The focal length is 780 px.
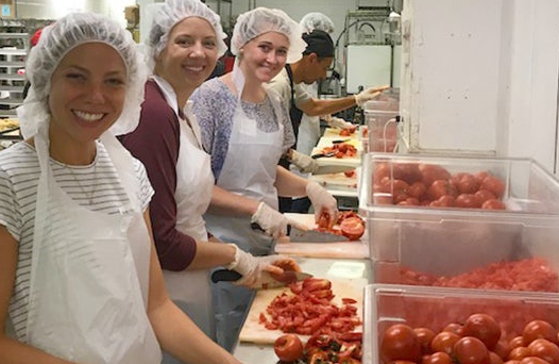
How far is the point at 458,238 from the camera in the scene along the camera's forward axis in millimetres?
2617

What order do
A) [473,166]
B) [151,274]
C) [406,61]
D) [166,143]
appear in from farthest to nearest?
[406,61] > [473,166] > [166,143] > [151,274]

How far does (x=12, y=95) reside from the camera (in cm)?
588

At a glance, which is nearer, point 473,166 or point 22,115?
point 22,115

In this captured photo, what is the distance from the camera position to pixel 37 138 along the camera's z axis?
1.81 meters

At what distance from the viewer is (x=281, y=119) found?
4033 millimetres

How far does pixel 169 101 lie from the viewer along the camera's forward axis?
2.82 meters

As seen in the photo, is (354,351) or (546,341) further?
(354,351)

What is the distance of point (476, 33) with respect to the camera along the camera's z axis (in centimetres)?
375

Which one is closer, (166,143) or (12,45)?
(166,143)

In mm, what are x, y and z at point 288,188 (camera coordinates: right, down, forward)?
(49, 38, 4207)

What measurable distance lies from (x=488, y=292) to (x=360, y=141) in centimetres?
518

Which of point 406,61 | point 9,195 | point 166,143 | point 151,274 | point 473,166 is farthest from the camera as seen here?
point 406,61

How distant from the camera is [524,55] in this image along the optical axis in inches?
135

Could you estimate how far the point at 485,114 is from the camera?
3.79m

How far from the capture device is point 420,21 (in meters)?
3.81

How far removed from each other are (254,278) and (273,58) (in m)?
1.39

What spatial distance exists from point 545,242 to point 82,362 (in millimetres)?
1507

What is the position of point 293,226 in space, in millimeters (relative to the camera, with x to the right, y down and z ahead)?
(69, 214, 3763)

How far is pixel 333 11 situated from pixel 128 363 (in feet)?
44.8

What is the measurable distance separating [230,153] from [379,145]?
181 cm

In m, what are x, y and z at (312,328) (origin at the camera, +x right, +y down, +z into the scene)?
(0.11, 0.47, 2.51)

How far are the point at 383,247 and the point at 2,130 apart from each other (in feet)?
13.0
